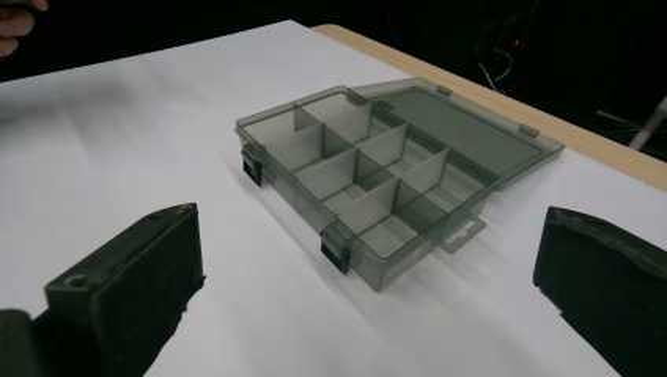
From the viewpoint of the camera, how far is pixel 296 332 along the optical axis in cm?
21.4

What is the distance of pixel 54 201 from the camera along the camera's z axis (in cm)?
29.8

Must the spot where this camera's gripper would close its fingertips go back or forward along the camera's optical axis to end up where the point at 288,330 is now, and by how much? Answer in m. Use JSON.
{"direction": "forward", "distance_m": 0.102}

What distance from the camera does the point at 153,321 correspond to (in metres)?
0.07

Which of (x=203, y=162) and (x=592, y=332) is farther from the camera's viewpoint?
(x=203, y=162)

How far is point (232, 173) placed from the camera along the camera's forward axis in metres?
0.33

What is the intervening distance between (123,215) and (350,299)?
202mm

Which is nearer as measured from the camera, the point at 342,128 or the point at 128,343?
the point at 128,343

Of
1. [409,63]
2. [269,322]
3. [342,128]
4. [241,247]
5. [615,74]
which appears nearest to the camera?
[269,322]

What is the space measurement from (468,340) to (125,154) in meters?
0.35

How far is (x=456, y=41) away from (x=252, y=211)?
1167 mm

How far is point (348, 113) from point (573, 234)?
0.28m

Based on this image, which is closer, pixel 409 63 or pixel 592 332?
pixel 592 332

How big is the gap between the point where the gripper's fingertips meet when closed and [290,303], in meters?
0.14

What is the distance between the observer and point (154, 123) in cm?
38.9

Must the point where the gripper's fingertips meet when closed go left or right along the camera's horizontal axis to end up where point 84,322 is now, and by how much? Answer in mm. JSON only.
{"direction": "left", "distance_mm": 49}

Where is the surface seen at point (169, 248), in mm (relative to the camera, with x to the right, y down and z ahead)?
(-35, 13, 73)

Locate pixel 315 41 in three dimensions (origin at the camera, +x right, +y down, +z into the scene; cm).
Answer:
(-2.8, -24.7, 56.8)

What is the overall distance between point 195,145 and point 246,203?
0.357 feet

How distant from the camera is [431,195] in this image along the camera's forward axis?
30.4cm

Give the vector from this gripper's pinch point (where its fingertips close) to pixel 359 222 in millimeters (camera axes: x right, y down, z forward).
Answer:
(12, 17, 148)

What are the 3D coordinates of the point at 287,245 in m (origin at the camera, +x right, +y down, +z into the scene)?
(-0.035, 0.043, 0.263)

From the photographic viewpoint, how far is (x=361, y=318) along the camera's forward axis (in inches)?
8.69

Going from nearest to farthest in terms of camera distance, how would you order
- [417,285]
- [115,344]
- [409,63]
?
[115,344], [417,285], [409,63]

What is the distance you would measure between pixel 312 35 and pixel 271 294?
0.49 m

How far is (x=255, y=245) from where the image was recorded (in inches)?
10.34

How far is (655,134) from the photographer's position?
1.29 meters
